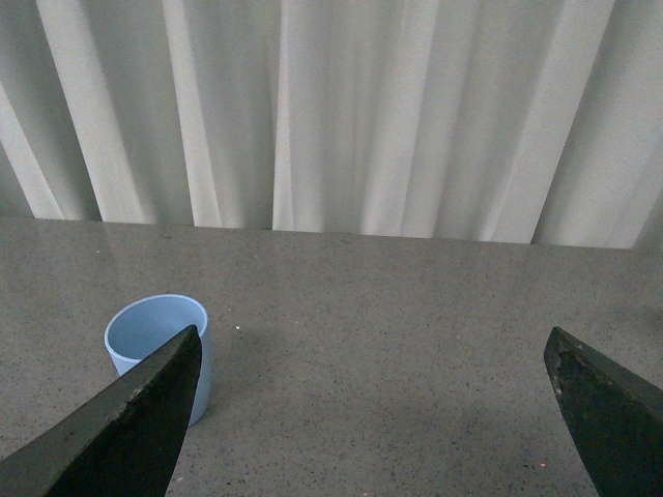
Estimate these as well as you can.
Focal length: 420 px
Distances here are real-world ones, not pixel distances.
Q: Determine the distance from pixel (387, 163) to pixel (268, 81).
A: 205 mm
Q: Estimate the distance from the camera to pixel (416, 436).
A: 372 mm
Q: For the log: distance between pixel (416, 436) and pixel (614, 159)?
A: 502 mm
Q: For this image, is the camera closer to pixel (291, 331) or not, when compared with pixel (614, 159)? Write 1 for yes and 0 for no.
A: 1
